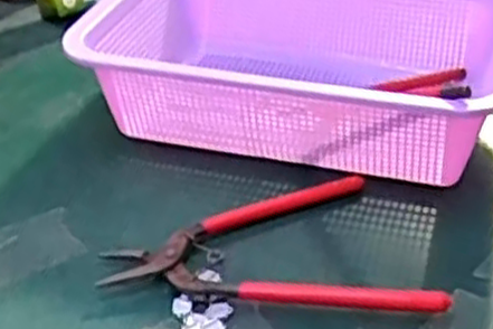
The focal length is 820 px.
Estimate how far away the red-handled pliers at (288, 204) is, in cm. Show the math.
Edges: (100, 280), (452, 304)
Real size parallel to the image plane: about 18.5 cm
Apparent size = sqrt((452 - 100)^2 + (304 - 280)^2) = 353 px
Distance = focal length * real size / apparent size = 820 * 18.5 / 353 = 43.0 cm
